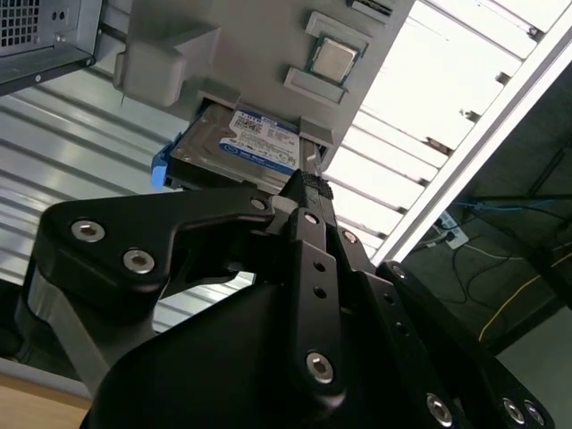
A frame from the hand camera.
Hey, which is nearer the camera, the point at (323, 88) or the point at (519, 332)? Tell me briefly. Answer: It's the point at (323, 88).
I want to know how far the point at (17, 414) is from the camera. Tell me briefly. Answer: The point at (17, 414) sits about 96.1 cm away.
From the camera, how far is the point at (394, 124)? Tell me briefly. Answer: The point at (394, 124) sits about 35.2 cm away.
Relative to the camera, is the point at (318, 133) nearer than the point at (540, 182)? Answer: yes
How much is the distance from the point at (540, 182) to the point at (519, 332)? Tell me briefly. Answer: It's about 80.3 cm.
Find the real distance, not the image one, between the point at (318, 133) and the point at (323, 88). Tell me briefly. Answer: 4.0 cm
